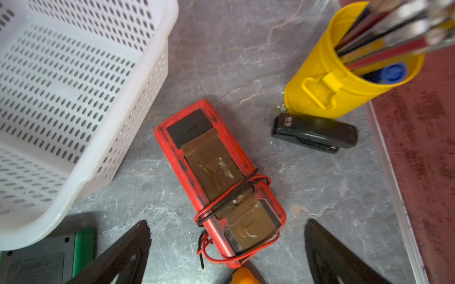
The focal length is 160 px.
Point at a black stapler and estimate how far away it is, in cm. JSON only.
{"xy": [323, 134], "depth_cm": 21.0}
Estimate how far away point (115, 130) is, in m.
0.147
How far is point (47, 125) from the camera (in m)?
0.236
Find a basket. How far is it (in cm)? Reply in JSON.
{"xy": [84, 51], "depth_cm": 27.0}
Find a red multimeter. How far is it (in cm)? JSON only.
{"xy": [240, 215], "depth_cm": 18.7}
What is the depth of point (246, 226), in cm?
18.4
